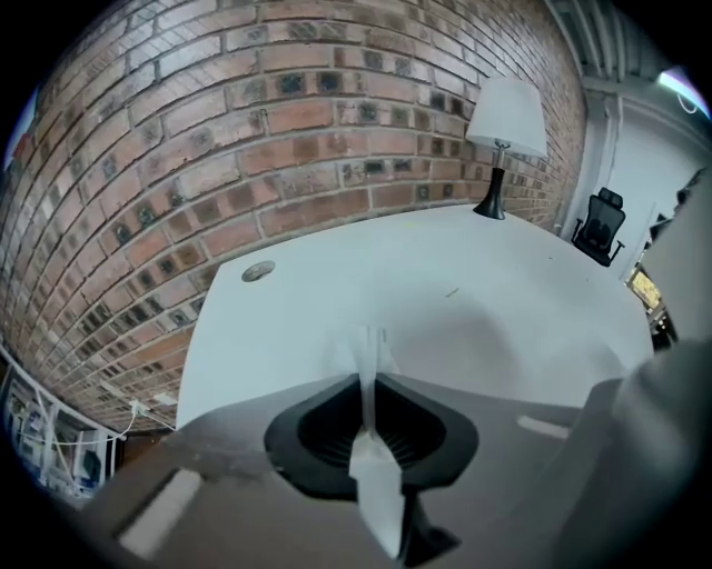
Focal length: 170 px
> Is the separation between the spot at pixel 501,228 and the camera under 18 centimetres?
no
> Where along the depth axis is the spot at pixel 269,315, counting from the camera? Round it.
18 centimetres
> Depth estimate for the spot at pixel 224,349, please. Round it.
14 centimetres
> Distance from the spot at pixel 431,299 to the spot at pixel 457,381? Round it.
9 centimetres
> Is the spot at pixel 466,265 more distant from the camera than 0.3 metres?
no
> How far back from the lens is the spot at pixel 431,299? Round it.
18 centimetres
